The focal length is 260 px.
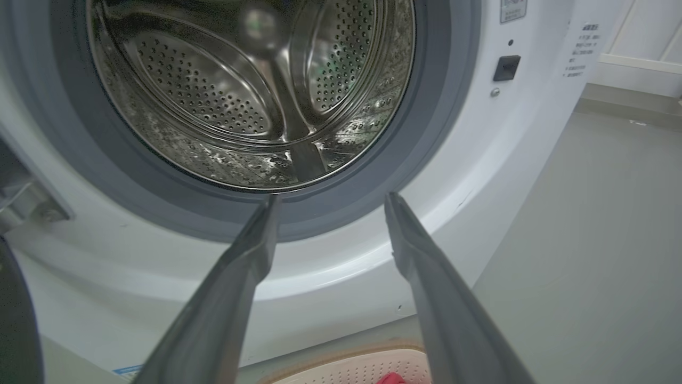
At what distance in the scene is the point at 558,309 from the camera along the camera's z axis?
1.730 feet

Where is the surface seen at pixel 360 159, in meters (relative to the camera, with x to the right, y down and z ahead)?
(0.029, -0.033, 0.352)

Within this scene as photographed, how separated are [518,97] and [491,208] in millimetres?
147

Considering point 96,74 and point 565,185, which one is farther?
point 565,185

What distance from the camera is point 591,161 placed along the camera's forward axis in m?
0.91

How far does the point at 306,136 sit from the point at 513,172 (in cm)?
46.5

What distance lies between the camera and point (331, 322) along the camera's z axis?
431mm

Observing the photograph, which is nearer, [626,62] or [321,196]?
[321,196]

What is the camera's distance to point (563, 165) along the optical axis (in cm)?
89.5

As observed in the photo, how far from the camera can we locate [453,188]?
321 millimetres

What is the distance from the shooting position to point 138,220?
23.9cm

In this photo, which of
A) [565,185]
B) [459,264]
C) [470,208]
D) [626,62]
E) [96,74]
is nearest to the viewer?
[96,74]

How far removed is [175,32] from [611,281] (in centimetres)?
104.0

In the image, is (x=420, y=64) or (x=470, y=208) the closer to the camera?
(x=420, y=64)

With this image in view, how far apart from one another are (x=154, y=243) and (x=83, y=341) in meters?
0.18

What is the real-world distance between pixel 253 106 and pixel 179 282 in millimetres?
407

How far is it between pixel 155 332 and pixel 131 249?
13.6cm

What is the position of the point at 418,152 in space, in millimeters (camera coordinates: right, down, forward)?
(83, -34, 276)

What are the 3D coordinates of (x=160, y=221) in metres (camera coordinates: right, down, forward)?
(-0.167, 0.034, 0.244)

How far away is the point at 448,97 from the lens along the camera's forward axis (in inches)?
9.53

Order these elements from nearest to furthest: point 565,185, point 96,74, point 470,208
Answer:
1. point 96,74
2. point 470,208
3. point 565,185

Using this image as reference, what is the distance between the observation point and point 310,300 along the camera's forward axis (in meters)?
0.36

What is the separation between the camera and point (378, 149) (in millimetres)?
330
